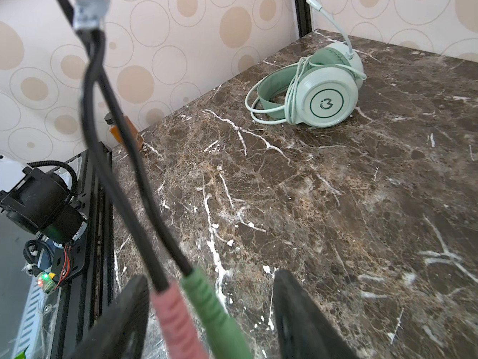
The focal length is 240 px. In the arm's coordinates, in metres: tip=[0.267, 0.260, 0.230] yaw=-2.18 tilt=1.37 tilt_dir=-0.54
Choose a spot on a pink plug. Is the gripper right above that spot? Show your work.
Pink plug: at (177, 321)
Spot straight below the gripper: below the image
Gap right in the image ≈ -0.009 m
Gap up in the image ≈ -0.013 m, ignoring height (the point only appears above the landing spot because of the viewpoint)
Image right, in the arm's axes = (cos(yaw), sin(yaw)) = (cos(-2.18), sin(-2.18)) = (-0.572, -0.820)
Image up, in the arm's axes = (-sin(yaw), cos(yaw)) = (0.820, -0.572)
Move = gap right * image right + gap up * image up = -0.009 * (-0.572, -0.820) + (-0.013) * (0.820, -0.572) = (-0.006, 0.015) m
New position = tip + move = (0.267, 0.260) + (-0.006, 0.015) = (0.261, 0.275) m
Length of the move = sqrt((-0.006)^2 + 0.015^2) = 0.016 m
Lined up (within 0.02 m)? 0.016 < 0.02, so yes
